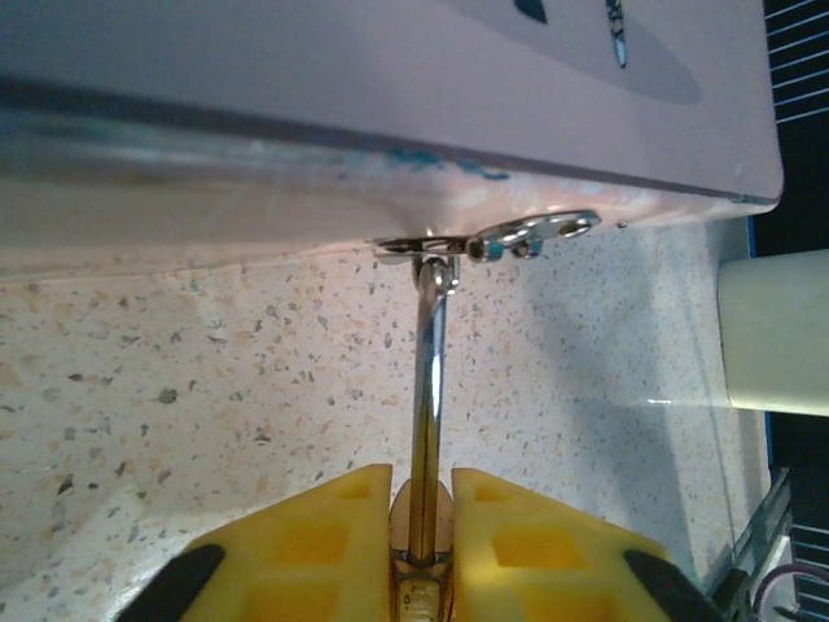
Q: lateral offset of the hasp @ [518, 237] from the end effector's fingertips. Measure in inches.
right: 0.5

